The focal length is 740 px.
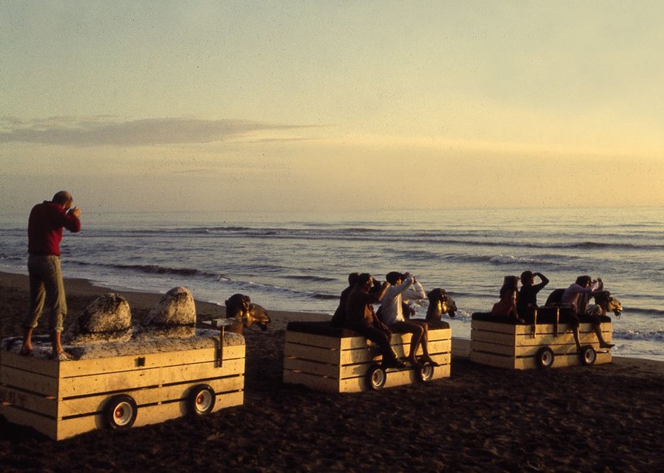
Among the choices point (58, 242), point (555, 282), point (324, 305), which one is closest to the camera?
point (58, 242)

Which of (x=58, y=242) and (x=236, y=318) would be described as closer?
(x=58, y=242)

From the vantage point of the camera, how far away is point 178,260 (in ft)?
135

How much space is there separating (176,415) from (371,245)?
152ft

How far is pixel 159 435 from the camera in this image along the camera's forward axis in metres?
7.39

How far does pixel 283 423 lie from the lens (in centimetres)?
822

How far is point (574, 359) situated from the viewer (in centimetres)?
1251

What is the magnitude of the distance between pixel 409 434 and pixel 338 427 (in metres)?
0.78

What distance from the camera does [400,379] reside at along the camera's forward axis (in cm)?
1046

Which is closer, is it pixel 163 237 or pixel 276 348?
pixel 276 348

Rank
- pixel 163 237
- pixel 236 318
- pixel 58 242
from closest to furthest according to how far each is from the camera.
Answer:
pixel 58 242 → pixel 236 318 → pixel 163 237

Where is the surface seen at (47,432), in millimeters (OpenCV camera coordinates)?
(-2712, 1872, 7047)

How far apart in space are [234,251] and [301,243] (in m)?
8.59

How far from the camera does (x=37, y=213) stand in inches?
282

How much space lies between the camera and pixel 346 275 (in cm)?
3369

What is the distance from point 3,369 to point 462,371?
6.92m

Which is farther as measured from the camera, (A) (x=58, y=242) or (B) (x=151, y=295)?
(B) (x=151, y=295)

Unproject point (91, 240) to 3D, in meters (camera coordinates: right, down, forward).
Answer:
(-20.03, 0.32, 61.56)

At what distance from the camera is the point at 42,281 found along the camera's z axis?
715cm

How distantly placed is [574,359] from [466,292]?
13.8m

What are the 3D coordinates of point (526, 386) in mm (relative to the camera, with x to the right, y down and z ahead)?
(2789, 2163, 10633)

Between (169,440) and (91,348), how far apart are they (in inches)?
46.4

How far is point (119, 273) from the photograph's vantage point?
111 feet
